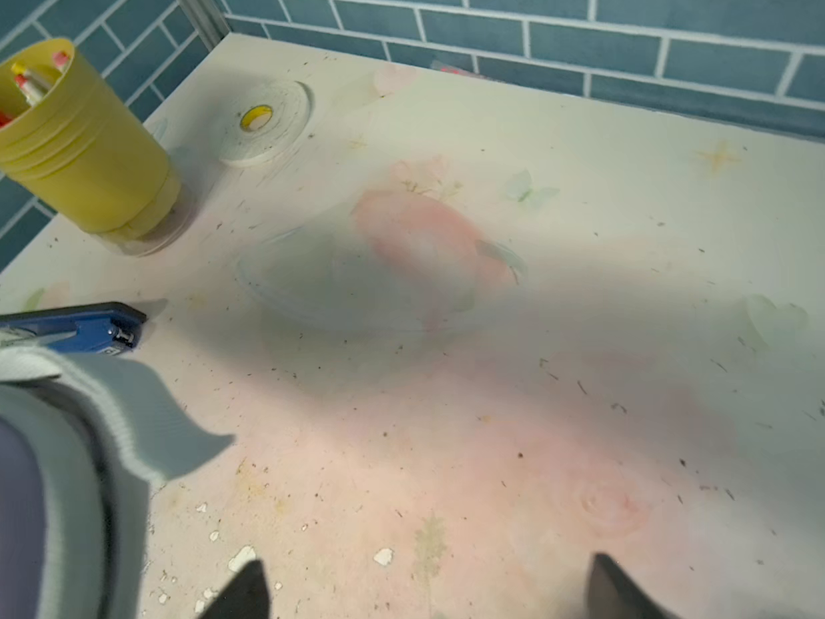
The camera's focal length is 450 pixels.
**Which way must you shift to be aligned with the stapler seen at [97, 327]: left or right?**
Left

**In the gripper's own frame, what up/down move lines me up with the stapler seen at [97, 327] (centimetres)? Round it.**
10 centimetres down

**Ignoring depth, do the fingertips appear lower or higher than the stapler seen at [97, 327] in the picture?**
Lower

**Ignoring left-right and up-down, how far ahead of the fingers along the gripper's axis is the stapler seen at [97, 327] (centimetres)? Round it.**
30 centimetres

